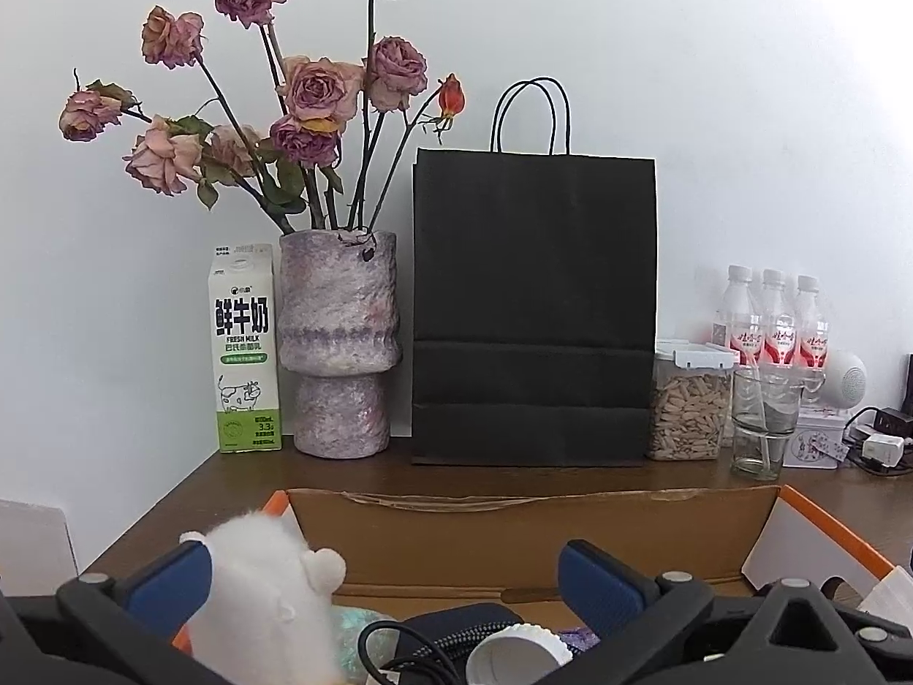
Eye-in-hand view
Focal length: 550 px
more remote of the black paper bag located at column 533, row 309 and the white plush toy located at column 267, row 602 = black paper bag
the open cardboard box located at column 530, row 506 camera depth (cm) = 31
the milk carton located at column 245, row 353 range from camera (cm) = 59
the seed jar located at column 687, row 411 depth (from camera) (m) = 0.54
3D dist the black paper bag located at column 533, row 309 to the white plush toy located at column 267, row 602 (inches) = 18
